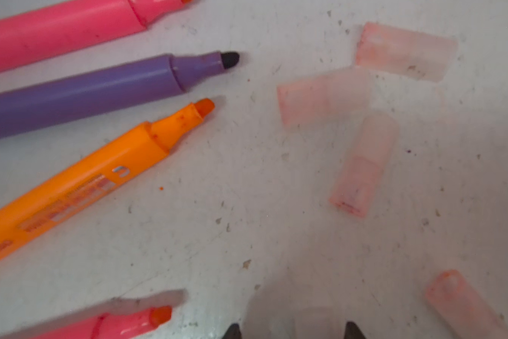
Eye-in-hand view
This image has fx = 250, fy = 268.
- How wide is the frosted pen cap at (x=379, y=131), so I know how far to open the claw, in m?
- about 0.015 m
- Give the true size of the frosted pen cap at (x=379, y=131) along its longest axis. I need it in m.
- about 0.042 m
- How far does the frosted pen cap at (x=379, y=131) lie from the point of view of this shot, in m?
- about 0.104 m
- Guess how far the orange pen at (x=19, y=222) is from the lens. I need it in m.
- about 0.093 m
